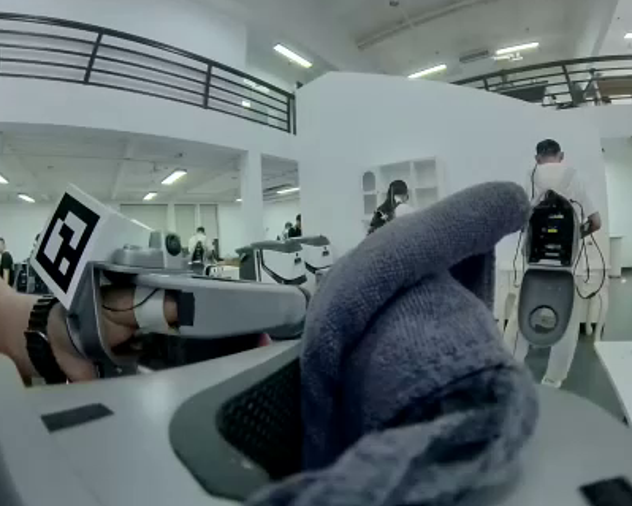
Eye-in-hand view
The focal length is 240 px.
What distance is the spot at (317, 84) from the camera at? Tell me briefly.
Along the camera's viewing axis, the spot at (317, 84) is 340.0 cm out.
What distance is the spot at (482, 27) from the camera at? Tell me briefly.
Along the camera's viewing axis, the spot at (482, 27) is 356.1 cm out.
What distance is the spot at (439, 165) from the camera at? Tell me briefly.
Along the camera's viewing axis, the spot at (439, 165) is 227.6 cm out.
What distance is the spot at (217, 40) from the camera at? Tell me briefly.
Along the camera's viewing axis, the spot at (217, 40) is 286.3 cm out.
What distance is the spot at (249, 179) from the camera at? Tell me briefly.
Along the camera's viewing axis, the spot at (249, 179) is 335.8 cm out.
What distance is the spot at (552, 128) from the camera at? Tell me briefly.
Along the camera's viewing axis, the spot at (552, 128) is 153.1 cm out.
